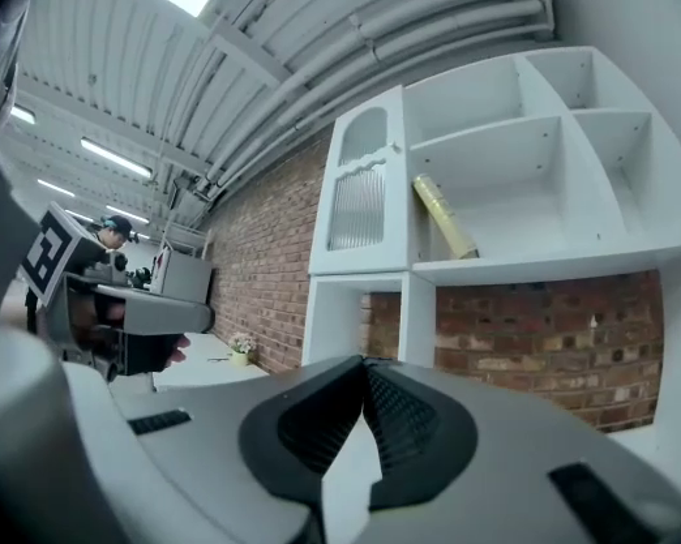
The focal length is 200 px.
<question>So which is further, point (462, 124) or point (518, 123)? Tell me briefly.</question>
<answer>Point (462, 124), I'd say.</answer>
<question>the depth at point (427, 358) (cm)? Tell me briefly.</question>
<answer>Somewhere near 47.6 centimetres.</answer>
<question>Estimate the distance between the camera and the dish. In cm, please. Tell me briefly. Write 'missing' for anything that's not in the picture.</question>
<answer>missing</answer>
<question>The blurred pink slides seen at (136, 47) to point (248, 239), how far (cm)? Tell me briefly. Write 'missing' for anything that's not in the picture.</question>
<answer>missing</answer>
